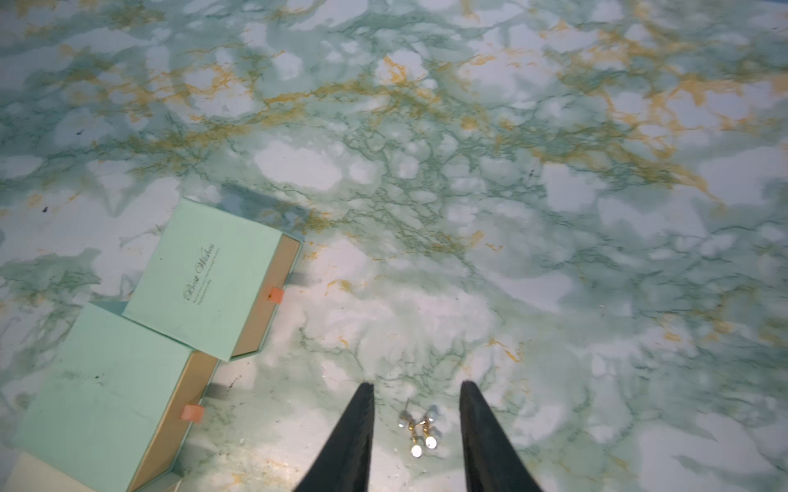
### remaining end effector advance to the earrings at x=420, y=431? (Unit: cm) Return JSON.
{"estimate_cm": 6.2}

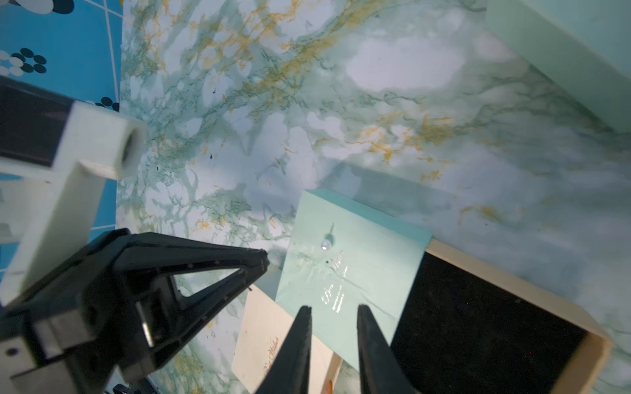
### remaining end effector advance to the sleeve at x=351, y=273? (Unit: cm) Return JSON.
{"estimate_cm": 4.8}

